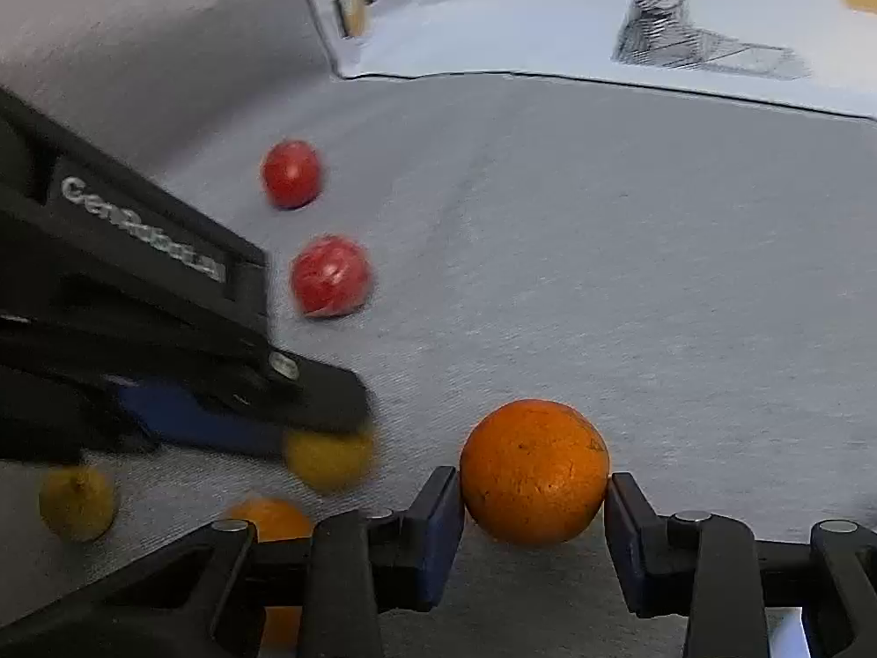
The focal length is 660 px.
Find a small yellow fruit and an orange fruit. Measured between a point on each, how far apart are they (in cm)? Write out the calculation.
Small yellow fruit: pixel (74, 497), depth ≈ 17.2 cm
Orange fruit: pixel (534, 465), depth ≈ 13.2 cm
Difference across the image ≈ 15.3 cm
Depth difference = 17.2 - 13.2 = 4.0 cm
Distance = sqrt(difference across the image^2 + depth difference^2) = sqrt(15.3^2 + 4.0^2) = 15.8 cm
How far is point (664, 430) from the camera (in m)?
0.21
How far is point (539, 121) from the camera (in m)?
0.34
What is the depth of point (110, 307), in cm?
8.3
